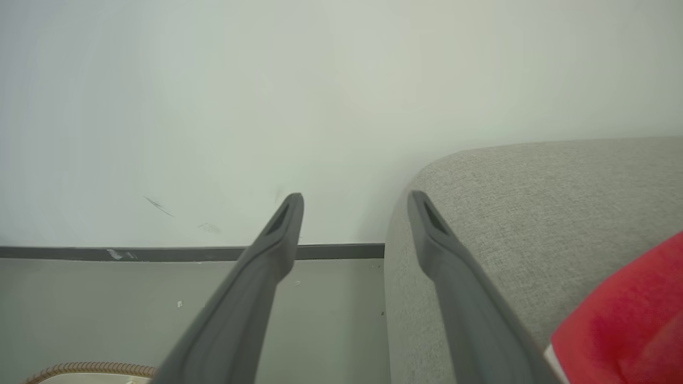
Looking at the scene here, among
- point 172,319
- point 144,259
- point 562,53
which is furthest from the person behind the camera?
point 144,259

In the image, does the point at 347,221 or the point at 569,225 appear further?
the point at 347,221

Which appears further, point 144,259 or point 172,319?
point 144,259

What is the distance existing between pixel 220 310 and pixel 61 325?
76.4 cm

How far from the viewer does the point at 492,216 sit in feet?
0.634

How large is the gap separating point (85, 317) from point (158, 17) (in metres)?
0.611

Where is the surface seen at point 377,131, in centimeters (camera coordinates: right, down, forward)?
(5.5, -8.8, 40.0)

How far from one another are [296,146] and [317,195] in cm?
10.4

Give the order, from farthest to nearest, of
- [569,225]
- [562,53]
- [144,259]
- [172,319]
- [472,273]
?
[144,259], [172,319], [562,53], [569,225], [472,273]

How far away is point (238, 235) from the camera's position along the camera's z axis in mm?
574

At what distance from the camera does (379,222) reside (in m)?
0.523

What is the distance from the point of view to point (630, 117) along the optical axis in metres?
0.353

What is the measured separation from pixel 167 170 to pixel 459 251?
0.527 meters

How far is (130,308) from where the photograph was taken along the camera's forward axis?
1.782 feet

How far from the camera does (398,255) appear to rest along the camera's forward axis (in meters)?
0.263

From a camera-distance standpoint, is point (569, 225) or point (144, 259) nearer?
point (569, 225)

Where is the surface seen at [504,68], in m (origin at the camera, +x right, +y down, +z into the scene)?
(0.206, -0.154, 0.330)

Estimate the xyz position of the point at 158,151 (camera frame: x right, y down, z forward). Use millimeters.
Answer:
(-311, -67, 448)

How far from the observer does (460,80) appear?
0.345 metres

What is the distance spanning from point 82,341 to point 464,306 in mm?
735

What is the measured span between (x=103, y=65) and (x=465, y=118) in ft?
1.702

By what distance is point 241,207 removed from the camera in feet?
1.704

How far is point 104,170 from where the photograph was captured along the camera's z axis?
481 mm
